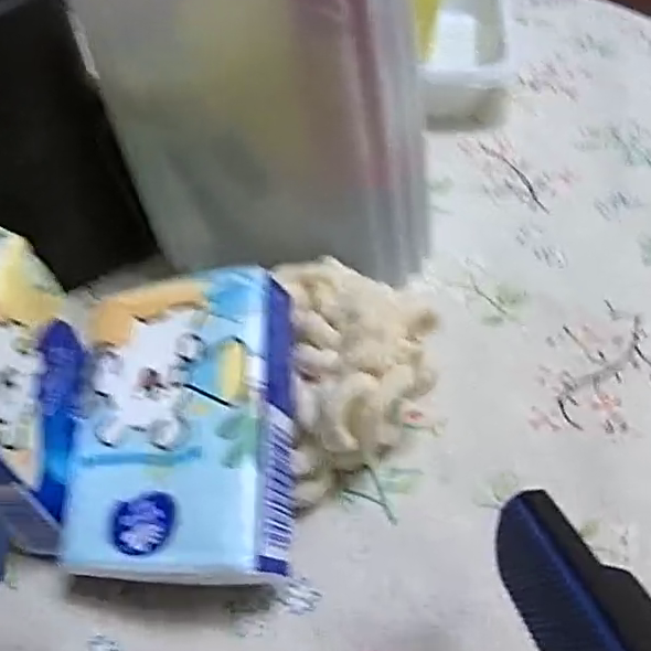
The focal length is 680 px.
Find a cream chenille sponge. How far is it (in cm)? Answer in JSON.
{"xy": [358, 332], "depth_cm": 16.9}
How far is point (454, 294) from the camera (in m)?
0.22
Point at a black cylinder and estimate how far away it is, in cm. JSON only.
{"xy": [21, 143], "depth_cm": 22.4}
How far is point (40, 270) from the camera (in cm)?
16.4
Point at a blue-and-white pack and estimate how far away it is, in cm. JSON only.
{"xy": [180, 487], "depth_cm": 14.6}
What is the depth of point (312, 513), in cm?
17.4
